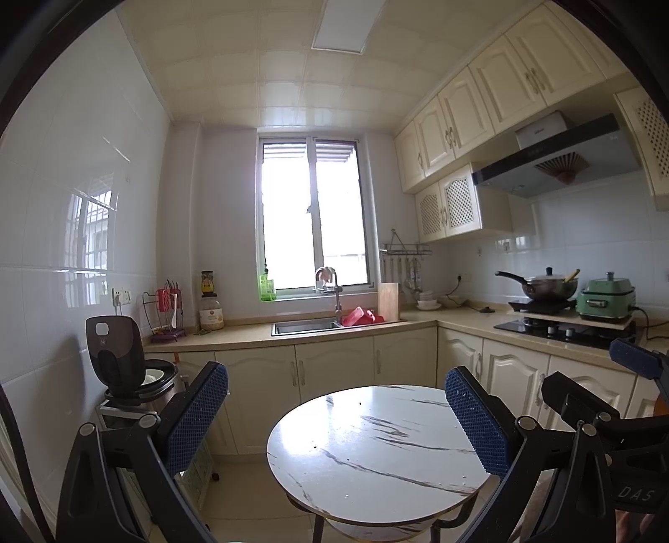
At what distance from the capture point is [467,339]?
1.234 meters

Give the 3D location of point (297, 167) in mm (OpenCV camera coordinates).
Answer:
(-307, -1042, 2073)

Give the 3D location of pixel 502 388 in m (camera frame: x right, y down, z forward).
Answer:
(0.771, 0.448, 0.981)

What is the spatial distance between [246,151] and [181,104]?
2.333ft

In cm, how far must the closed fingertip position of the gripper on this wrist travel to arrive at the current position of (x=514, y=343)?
109.6

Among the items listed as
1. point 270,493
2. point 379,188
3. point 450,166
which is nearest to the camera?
point 270,493

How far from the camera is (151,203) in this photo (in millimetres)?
1469

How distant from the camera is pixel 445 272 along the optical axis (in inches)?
84.58

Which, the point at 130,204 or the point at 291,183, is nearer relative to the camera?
the point at 130,204

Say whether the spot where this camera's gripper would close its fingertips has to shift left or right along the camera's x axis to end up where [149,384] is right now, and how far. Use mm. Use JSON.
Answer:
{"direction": "left", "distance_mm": 755}

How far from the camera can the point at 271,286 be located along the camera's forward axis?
1.960 meters

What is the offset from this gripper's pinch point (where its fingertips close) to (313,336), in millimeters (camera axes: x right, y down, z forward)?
(-110, 219, 1331)

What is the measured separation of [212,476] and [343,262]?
1823 mm

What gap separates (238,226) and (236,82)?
1.096 m

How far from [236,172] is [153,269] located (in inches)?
38.35

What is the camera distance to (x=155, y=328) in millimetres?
1449

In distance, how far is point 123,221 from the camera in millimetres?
1160

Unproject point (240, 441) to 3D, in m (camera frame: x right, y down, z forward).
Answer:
(-0.597, 0.962, 1.431)

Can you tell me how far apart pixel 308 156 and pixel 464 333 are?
1.833 metres

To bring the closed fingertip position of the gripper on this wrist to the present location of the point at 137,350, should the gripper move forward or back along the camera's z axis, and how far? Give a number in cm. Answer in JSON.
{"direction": "forward", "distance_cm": 65.6}

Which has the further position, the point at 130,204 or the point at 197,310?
the point at 197,310

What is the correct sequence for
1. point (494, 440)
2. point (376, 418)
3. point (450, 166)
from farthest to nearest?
1. point (450, 166)
2. point (376, 418)
3. point (494, 440)

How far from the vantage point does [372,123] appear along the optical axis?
1969 mm

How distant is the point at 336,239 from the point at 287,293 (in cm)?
58.3

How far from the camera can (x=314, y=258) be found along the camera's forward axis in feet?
6.859

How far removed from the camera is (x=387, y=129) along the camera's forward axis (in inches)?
80.23

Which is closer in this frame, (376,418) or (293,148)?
(376,418)
